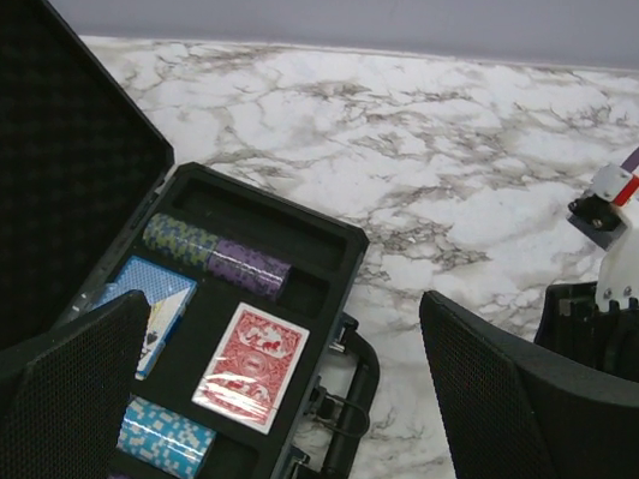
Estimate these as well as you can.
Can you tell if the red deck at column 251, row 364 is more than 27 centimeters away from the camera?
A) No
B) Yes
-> B
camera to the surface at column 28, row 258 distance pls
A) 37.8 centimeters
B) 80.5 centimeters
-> A
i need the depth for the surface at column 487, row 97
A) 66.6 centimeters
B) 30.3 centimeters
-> A
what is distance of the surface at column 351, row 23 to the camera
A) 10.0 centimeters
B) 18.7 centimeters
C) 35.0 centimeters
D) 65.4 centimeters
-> D
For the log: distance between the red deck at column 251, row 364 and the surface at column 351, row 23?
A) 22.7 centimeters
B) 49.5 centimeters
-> B
